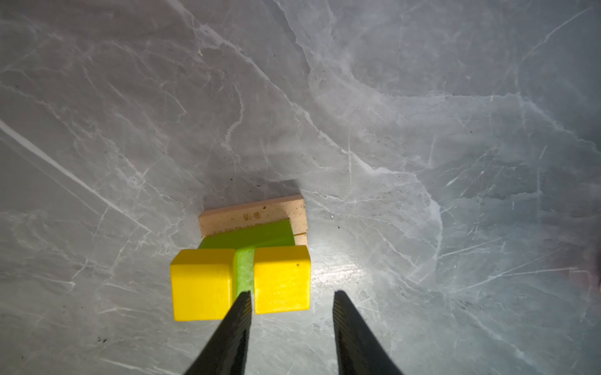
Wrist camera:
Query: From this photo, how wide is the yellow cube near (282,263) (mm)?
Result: 29 mm
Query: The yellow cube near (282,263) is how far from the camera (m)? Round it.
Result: The camera is 0.11 m from the yellow cube near (282,263).
